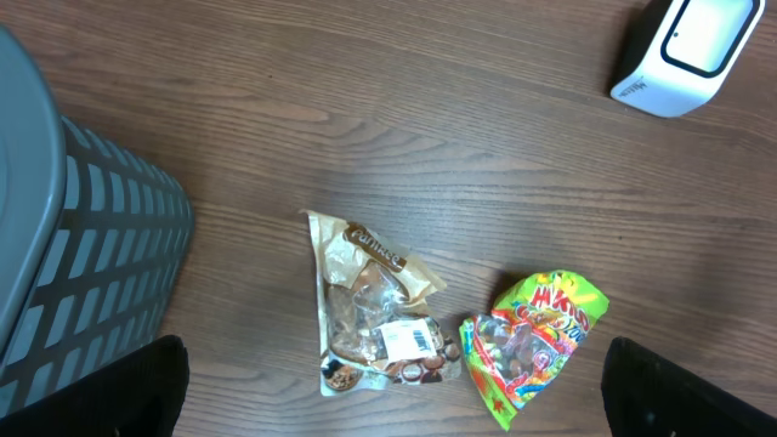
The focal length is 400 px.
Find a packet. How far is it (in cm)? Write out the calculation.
Pixel: (522, 340)
Opposite edges: (476, 385), (577, 274)
Span in the image = √((577 - 476)² + (385 - 274)²) = 150 px
Physical span ≈ 15.7 cm
Depth = focal length · physical span / span in the image = 400 · 15.7 / 150 = 41.9 cm
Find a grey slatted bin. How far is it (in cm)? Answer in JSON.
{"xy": [98, 219], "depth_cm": 21.5}
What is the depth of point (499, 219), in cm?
44.3
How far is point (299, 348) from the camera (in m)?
0.420
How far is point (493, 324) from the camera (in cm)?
40.5
